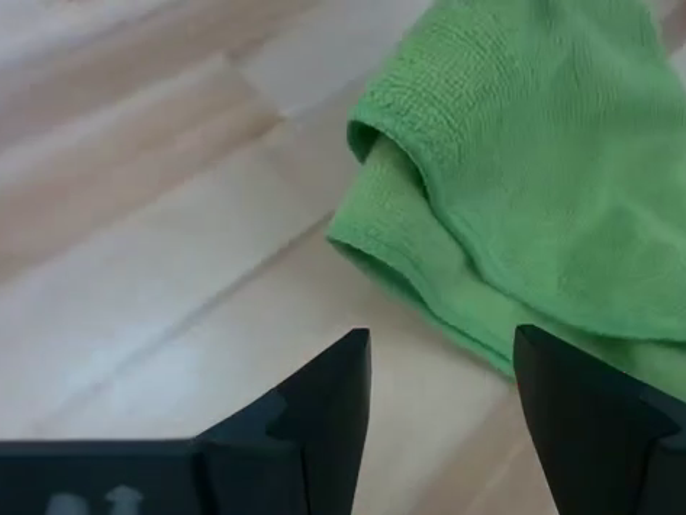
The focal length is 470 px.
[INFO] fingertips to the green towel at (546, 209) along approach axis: 7.6 cm
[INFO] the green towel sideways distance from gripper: right 4.5 cm
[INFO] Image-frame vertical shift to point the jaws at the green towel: up
